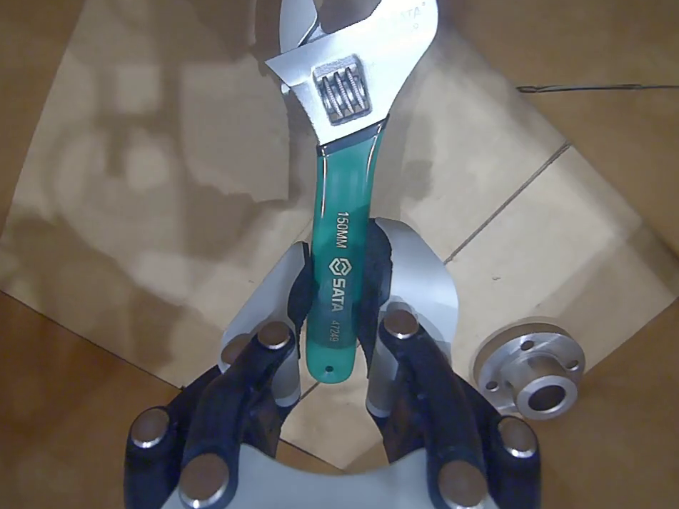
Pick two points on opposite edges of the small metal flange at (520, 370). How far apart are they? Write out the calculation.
True size: about 5.8 cm
Edges: (473, 370), (584, 370)
Size in the image = 584 - 473 = 111 px
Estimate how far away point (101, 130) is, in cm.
13.7
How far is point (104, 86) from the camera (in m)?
0.130
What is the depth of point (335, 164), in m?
0.105
